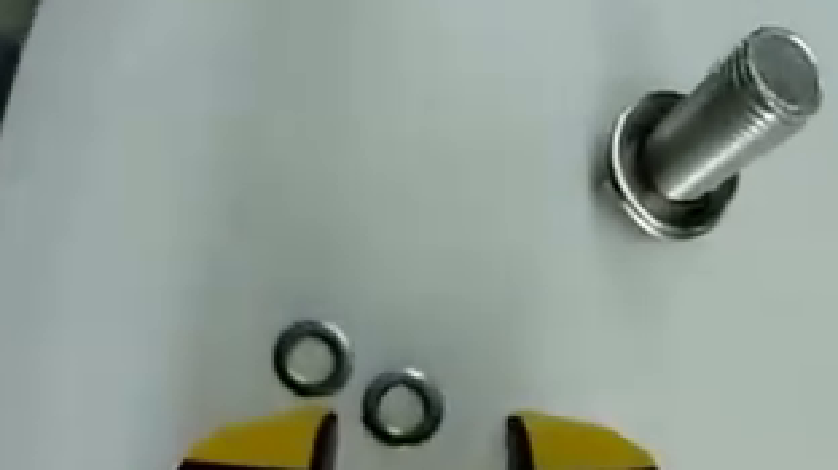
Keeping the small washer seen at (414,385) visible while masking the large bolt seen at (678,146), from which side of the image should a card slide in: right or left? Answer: right
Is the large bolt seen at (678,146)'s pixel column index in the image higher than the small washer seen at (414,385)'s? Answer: yes
